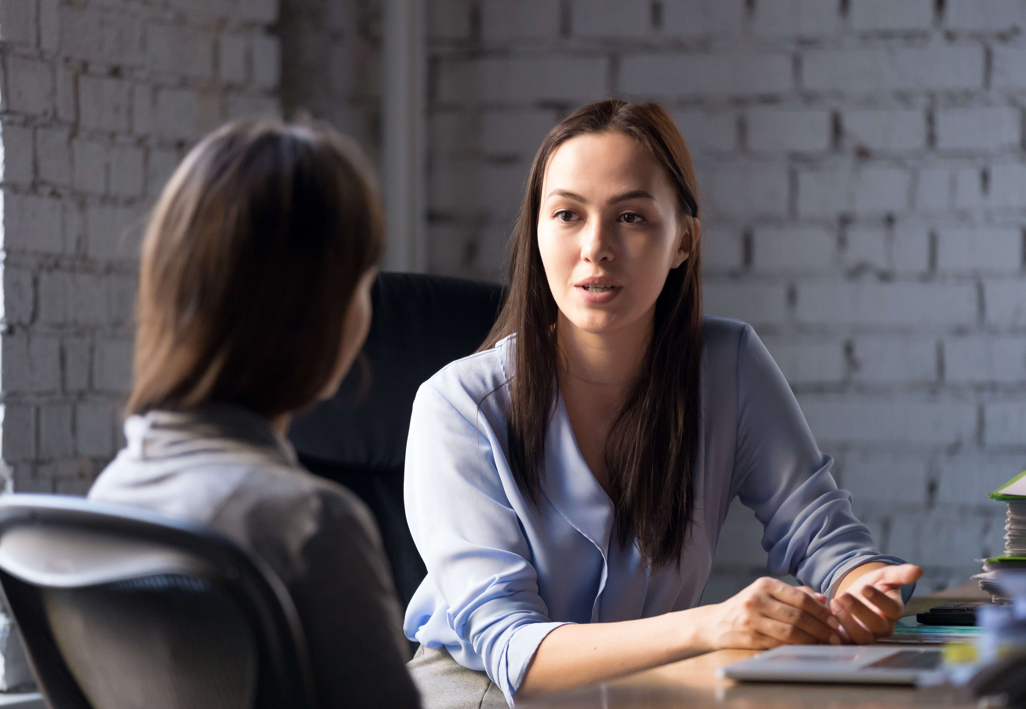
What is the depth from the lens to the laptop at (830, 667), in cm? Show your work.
Edges: (730, 664), (938, 668)
True size parallel to the image plane ≈ 16.8 cm
Size in the image = sqrt((938 - 730)^2 + (668 - 664)^2) = 208 px
Focal length ≈ 2690 px
Distance = focal length * true size / size in the image = 2690 * 16.8 / 208 = 217.3 cm
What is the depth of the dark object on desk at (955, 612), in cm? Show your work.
Edges: (915, 616), (977, 615)
True size parallel to the image plane ≈ 6.9 cm
Size in the image = sqrt((977 - 915)^2 + (616 - 615)^2) = 62 px
Distance = focal length * true size / size in the image = 2690 * 6.9 / 62 = 299.4 cm
